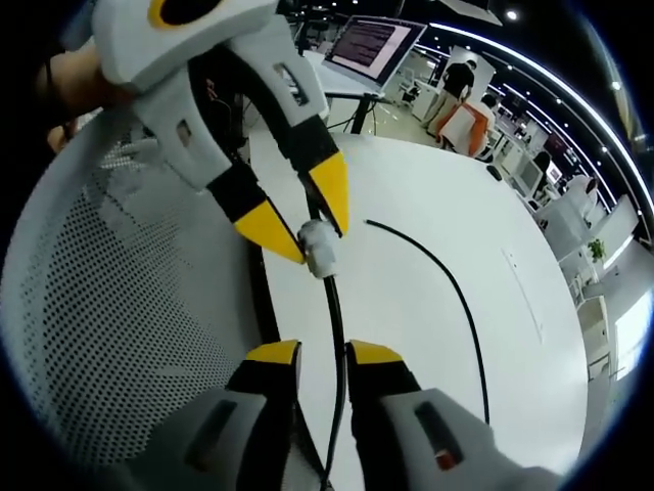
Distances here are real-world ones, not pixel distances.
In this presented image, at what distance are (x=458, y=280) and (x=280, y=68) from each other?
400mm

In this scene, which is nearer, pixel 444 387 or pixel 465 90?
pixel 444 387

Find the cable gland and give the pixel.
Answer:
[318, 248]

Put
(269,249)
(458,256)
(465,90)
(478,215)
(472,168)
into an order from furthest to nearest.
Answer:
(465,90), (472,168), (478,215), (458,256), (269,249)

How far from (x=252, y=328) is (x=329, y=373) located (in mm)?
108

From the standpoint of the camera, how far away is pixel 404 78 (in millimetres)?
3527

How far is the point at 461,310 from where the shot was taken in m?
0.305

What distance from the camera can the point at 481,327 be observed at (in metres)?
0.293

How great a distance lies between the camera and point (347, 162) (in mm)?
464

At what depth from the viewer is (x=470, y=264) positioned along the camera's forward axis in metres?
0.372

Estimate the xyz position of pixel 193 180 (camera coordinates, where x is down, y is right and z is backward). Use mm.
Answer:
(-30, -59, -79)

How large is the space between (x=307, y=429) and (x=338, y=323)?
0.560 feet

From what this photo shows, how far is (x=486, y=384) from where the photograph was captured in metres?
0.230

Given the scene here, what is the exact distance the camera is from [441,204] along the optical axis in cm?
46.6

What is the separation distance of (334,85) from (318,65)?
11.53 inches

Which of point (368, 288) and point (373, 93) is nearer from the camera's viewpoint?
point (368, 288)

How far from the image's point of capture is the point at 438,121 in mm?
2792

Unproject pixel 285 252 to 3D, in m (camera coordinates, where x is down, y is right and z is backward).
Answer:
(0.002, -0.022, -0.111)
